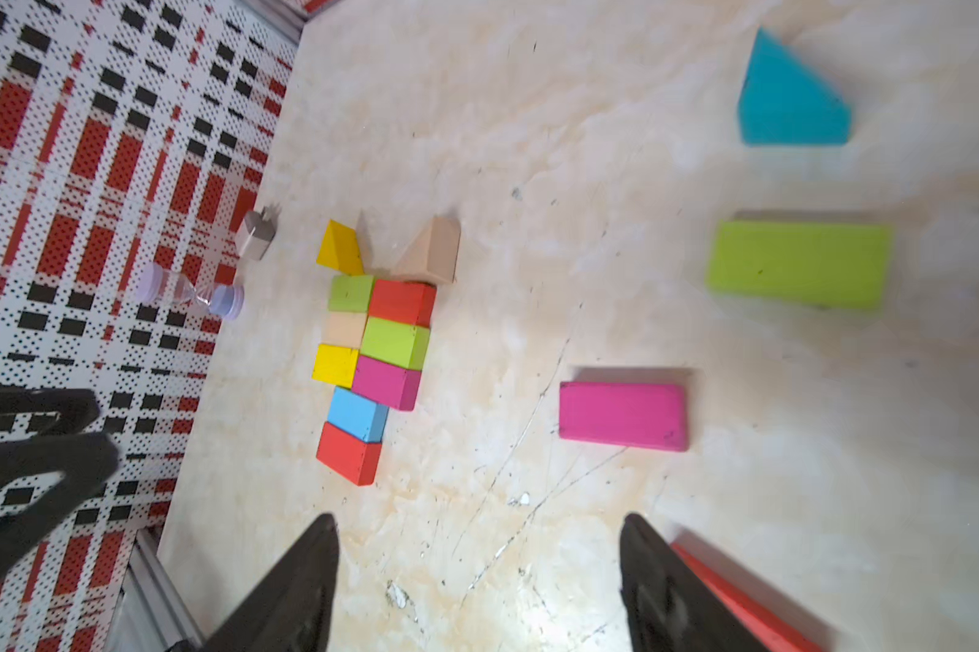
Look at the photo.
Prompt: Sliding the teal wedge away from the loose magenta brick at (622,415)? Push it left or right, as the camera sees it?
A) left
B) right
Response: B

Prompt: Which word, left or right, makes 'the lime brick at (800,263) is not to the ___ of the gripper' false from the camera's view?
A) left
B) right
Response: B

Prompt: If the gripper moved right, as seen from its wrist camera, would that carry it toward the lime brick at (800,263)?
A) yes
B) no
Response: A

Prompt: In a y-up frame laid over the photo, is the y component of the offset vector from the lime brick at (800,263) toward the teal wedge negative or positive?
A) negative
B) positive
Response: B

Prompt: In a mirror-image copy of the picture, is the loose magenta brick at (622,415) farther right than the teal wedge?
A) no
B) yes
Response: B

